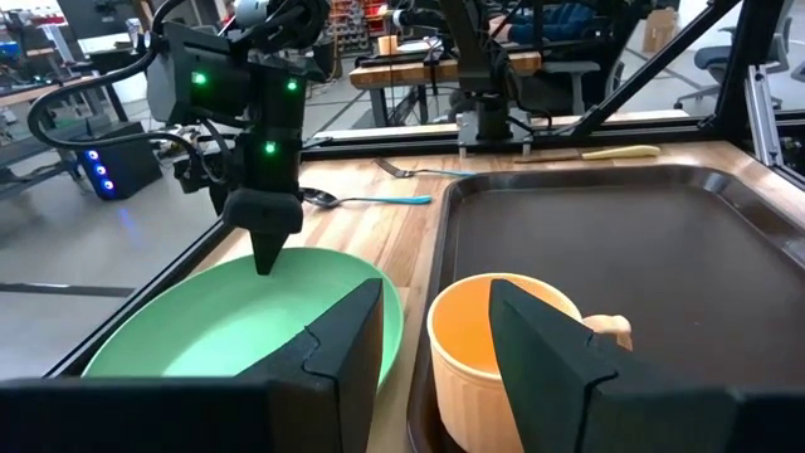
Q1. distance gripper fingertips→the plate near (240,346)? Reply in plain English.
A1. Close to 0.316 metres.

Q2. How far off is the cup near (468,325) from the fingertips in each gripper direction? Reply in plain English.
A2. 0.031 metres right, 0.095 metres down and 0.135 metres forward in the hand's frame.

